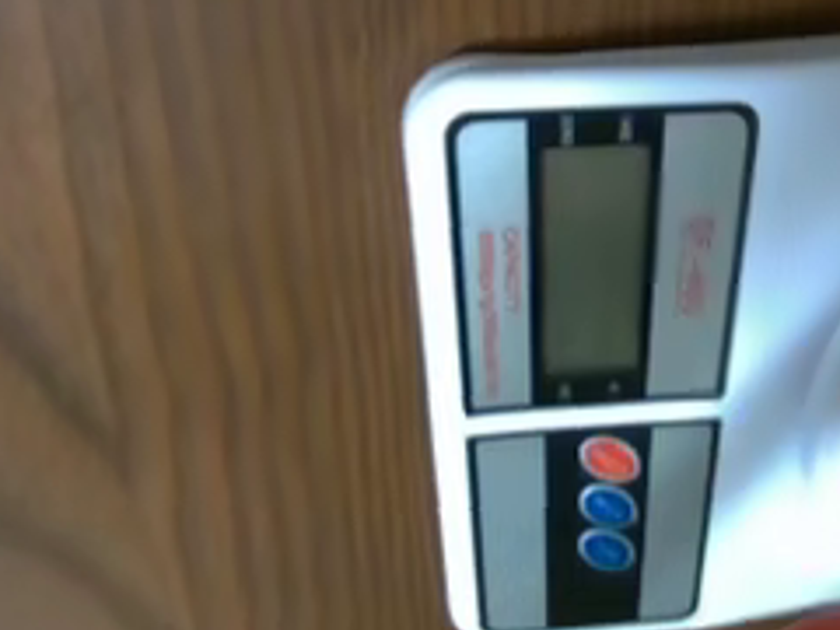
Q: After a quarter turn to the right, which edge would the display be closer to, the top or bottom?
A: bottom
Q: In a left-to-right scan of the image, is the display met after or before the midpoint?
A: after
